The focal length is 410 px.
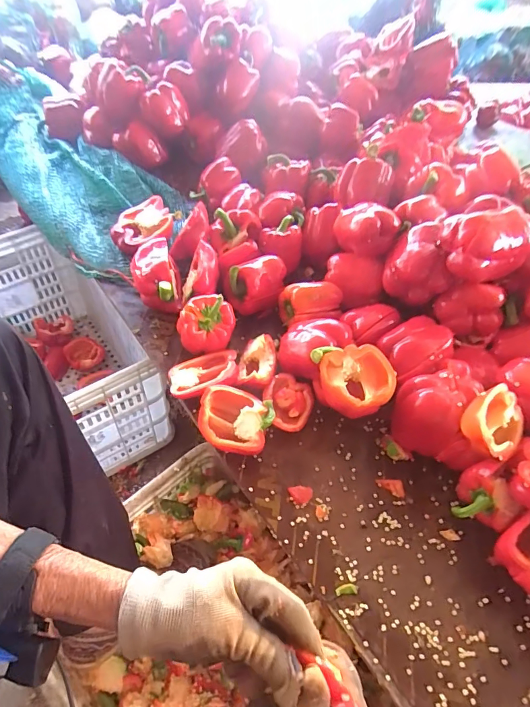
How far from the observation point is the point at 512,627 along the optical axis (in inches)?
16.57

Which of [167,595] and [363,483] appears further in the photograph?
[363,483]

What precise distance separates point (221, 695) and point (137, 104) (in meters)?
1.05

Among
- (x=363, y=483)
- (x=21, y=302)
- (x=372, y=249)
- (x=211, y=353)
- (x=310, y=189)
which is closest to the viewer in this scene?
(x=363, y=483)

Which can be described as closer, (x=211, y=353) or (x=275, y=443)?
(x=275, y=443)

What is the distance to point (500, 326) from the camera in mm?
609

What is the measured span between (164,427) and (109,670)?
466 mm

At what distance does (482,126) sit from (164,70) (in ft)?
2.72

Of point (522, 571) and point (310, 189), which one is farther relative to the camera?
point (310, 189)

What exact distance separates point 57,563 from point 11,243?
84.5 centimetres

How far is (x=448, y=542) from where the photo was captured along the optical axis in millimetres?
474

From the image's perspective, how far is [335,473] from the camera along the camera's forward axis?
51.3cm

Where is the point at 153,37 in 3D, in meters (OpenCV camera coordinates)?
(-0.270, -0.719, 1.030)

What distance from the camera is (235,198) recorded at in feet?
2.56

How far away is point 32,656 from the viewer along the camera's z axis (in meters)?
0.24

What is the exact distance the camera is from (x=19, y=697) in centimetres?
54.9

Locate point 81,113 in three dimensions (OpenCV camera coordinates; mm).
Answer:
(-404, -506, 912)

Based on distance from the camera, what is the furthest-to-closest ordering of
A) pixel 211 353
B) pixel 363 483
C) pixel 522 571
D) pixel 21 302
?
pixel 21 302 > pixel 211 353 > pixel 363 483 > pixel 522 571

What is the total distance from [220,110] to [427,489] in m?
0.90

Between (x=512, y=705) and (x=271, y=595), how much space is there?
0.30 m

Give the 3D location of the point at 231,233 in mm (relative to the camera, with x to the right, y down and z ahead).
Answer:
(-62, -187, 699)

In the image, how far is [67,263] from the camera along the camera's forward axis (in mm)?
1012

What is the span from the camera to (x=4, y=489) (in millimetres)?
350
